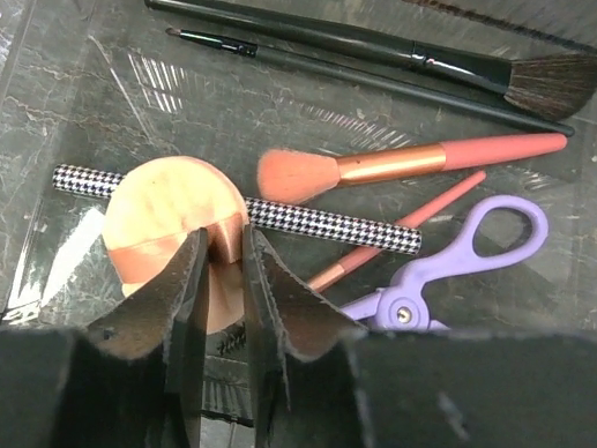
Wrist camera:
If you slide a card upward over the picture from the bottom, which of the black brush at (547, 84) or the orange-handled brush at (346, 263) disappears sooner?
the orange-handled brush
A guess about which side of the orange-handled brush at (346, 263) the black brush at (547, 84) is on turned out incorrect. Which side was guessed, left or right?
left
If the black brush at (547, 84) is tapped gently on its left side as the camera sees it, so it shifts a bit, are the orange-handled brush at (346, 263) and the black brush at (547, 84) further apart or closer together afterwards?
further apart
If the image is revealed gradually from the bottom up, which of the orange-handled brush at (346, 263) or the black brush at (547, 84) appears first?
the orange-handled brush
